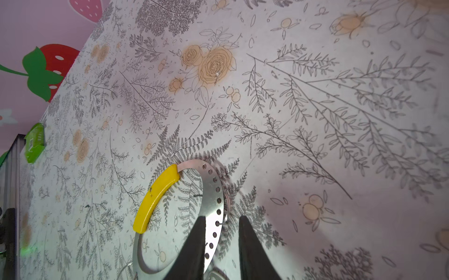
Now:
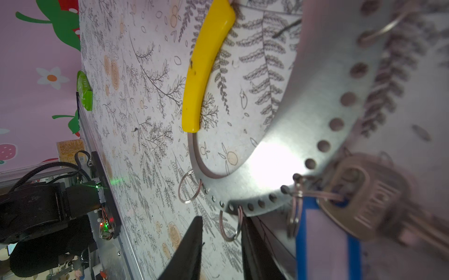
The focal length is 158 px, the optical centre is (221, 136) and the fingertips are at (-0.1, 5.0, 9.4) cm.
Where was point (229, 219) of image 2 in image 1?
out of view
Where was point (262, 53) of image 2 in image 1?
[188, 200]
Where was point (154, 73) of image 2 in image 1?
[122, 172]
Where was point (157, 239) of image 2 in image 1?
out of view
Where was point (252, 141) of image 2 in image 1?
[175, 248]
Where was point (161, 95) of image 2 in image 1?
[123, 190]
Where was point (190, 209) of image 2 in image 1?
out of view
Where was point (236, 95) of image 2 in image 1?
[172, 216]
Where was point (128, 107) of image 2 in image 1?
[86, 183]
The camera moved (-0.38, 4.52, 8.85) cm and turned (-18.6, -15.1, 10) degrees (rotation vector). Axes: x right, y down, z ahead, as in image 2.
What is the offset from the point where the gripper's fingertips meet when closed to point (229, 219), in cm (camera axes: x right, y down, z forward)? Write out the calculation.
Same point in image 1: out of view, so can't triangulate
Depth by eye ~ 10.7 cm
Right of the camera ~ 0.5 cm
Down from the camera ~ 5.3 cm
Offset = (right, down, depth) - fingertips = (0.5, 5.3, 10.7) - (-0.1, 5.0, 9.4) = (0.6, 0.3, 1.3) cm
Would the fingertips close on that exact spot? maybe
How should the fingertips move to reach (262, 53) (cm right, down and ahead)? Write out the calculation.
Same point in image 1: (188, 200)
Lens distortion: small, but non-square pixels can throw off triangulation
Depth by eye ~ 7.7 cm
Right of the camera ~ 2.0 cm
Down from the camera ~ -3.8 cm
Offset = (right, down, depth) - fingertips = (2.0, -3.8, 7.7) - (-0.1, 5.0, 9.4) = (2.1, -8.8, -1.7) cm
Would the fingertips close on that exact spot? no
